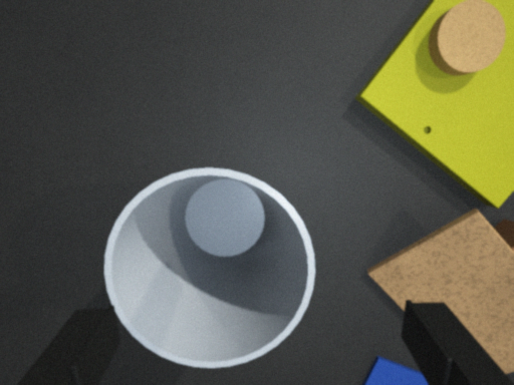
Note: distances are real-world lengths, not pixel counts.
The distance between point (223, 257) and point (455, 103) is 19.6 cm.
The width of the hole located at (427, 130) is 0.5 cm.
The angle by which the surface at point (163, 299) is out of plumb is 8 deg.
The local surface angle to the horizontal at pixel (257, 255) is 82 deg.
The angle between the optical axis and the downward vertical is 9 deg.
